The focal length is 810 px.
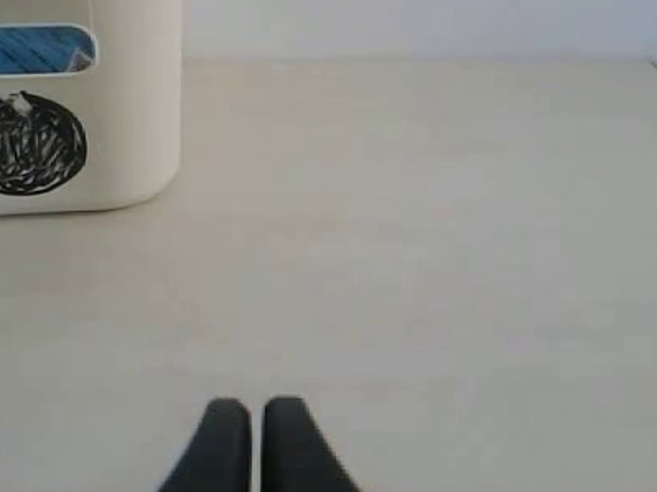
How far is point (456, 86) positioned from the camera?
639 millimetres

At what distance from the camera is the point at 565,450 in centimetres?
34.8

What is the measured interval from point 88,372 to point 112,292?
58mm

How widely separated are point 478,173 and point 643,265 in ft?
0.392

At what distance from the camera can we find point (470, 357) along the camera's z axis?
0.389 meters

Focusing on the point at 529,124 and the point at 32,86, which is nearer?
the point at 32,86

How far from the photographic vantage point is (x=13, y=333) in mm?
382

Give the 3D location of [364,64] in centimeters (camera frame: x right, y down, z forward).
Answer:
(2.9, -14.8, 66.6)

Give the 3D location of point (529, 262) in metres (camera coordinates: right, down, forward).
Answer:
(0.109, 0.009, 0.455)

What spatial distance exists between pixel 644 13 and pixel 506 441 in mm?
447

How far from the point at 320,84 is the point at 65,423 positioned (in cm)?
36.9

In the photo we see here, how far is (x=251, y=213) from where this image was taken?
0.480 meters

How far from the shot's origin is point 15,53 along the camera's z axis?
15.80 inches

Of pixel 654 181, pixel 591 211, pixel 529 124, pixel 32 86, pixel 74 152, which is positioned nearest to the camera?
pixel 32 86

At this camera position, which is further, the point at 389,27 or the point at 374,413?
the point at 389,27

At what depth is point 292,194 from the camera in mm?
498

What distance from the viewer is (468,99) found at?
0.621 m

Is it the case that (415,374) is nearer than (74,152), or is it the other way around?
(415,374)

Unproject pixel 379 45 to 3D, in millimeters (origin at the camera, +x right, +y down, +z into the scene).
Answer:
(41, -163, 662)

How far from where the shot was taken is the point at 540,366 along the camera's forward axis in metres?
0.388

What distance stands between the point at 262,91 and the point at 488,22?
191 mm

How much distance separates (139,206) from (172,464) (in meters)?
0.195

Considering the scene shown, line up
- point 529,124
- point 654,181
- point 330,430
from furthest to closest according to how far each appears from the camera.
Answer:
point 529,124 → point 654,181 → point 330,430
